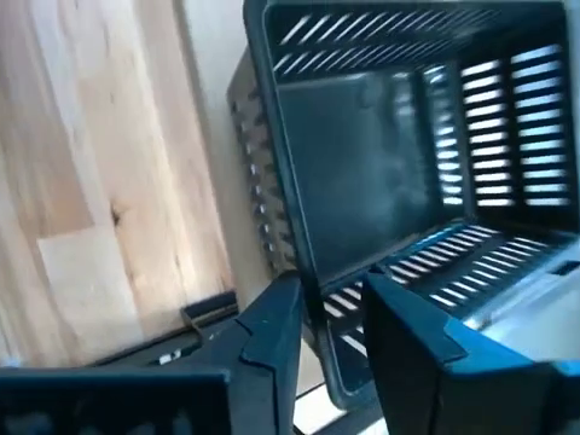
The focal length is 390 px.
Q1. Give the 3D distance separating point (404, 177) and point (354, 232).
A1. A string stretched from point (404, 177) to point (354, 232) would measure 46 mm.

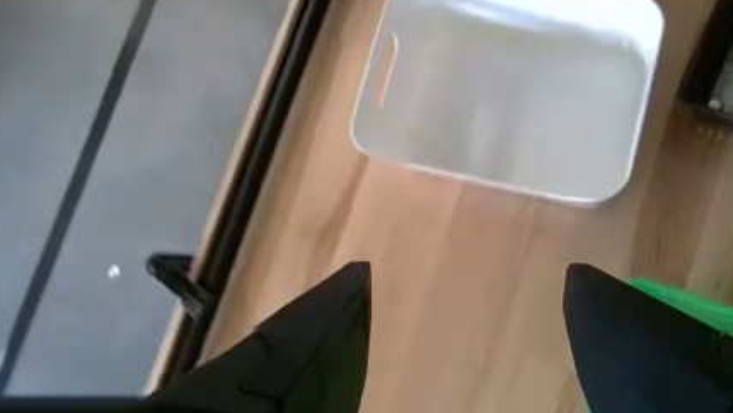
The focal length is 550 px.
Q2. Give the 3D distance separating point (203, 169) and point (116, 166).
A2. A string stretched from point (203, 169) to point (116, 166) would measure 360 mm.

